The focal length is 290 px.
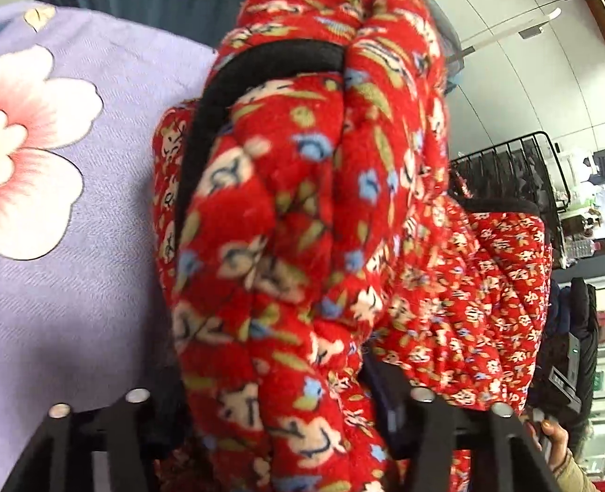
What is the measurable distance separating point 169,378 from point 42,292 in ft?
0.264

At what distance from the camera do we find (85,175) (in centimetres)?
11.1

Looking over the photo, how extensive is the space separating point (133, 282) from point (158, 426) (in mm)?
81

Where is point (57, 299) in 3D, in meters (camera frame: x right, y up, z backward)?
(-0.108, -0.022, -0.093)

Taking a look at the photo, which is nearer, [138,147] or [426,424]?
[426,424]

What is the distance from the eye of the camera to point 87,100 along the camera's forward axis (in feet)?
0.376

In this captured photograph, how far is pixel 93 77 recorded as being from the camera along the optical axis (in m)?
0.117

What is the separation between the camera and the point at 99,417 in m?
0.054

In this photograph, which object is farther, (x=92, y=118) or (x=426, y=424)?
(x=92, y=118)

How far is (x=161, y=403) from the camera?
63 mm

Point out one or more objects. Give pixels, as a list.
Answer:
- red floral garment [297,240]

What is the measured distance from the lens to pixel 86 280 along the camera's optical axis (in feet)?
0.341

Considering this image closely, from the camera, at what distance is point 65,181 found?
0.104 metres

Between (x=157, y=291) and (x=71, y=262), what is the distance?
0.046m

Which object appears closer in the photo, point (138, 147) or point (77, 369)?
point (77, 369)

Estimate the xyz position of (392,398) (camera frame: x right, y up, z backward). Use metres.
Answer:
(0.027, -0.044, -0.074)

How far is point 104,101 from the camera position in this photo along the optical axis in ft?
0.399

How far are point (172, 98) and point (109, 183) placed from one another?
71mm
